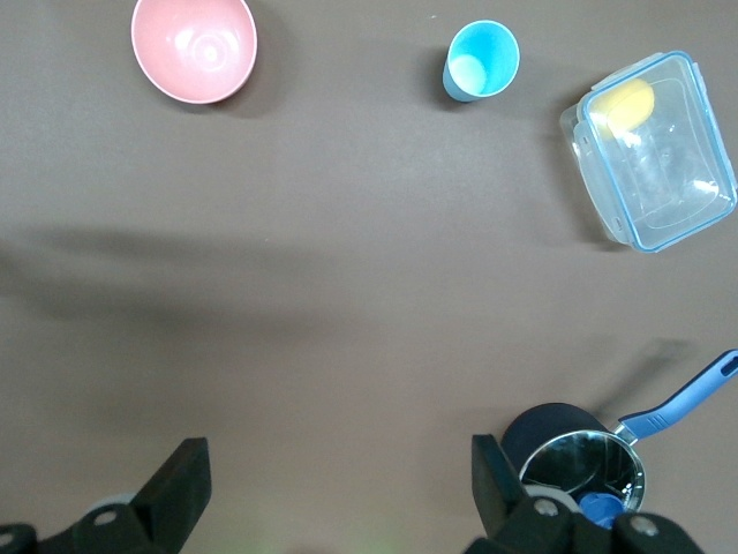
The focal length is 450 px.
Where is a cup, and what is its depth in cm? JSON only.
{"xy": [482, 60], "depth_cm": 53.8}
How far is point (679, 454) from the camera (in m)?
0.660
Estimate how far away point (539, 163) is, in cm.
57.5
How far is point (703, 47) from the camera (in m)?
0.554
